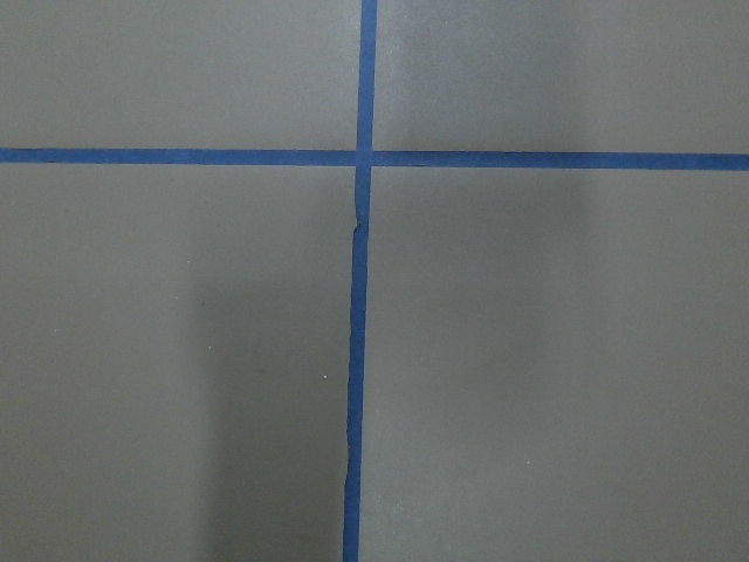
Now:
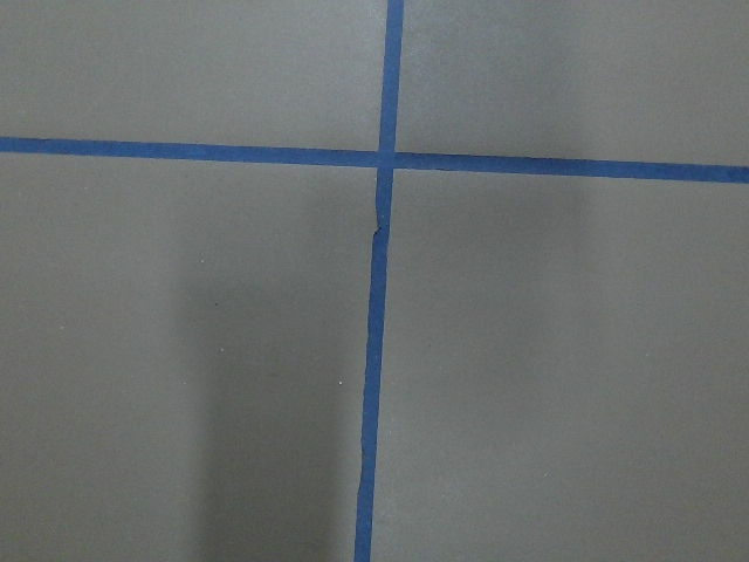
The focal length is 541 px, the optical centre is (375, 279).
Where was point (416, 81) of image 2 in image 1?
[391, 81]
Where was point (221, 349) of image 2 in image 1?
[209, 347]
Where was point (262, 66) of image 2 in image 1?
[242, 71]
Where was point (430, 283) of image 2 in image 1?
[410, 278]
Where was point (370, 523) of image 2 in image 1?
[358, 515]
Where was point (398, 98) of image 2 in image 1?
[374, 99]
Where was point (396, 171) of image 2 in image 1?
[373, 169]
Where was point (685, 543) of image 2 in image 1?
[669, 529]
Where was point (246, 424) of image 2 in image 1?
[235, 420]
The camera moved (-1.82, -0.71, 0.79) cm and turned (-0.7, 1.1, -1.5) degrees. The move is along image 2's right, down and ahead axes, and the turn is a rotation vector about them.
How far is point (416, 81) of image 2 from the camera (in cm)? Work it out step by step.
In image 1: (391, 81)
Lens distortion: small
With the camera's turn undone = (391, 81) rotated by (0.7, -1.1, 1.5) degrees = (386, 74)
Disparity in x = 386 − 416 = -30 px
Pixels from centre = 386 − 375 = 11 px
Depth = (focal length × move right − pixels from centre × move ahead) / disparity = (541 × (-1.82) − 11 × 0.79) / (-30) = (-984.62 − 8.69) / (-30) = -993.31 / (-30) = 33.1 cm
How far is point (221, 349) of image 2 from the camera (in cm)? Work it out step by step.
In image 1: (209, 347)
Lens distortion: small
With the camera's turn undone = (209, 347) rotated by (0.7, -1.1, 1.5) degrees = (196, 336)
Disparity in x = 196 − 221 = -25 px
Pixels from centre = 196 − 375 = -179 px
Depth = (focal length × move right − pixels from centre × move ahead) / disparity = (541 × (-1.82) − (-179) × 0.79) / (-25) = (-984.62 − (-141.41)) / (-25) = -843.21 / (-25) = 33.7 cm
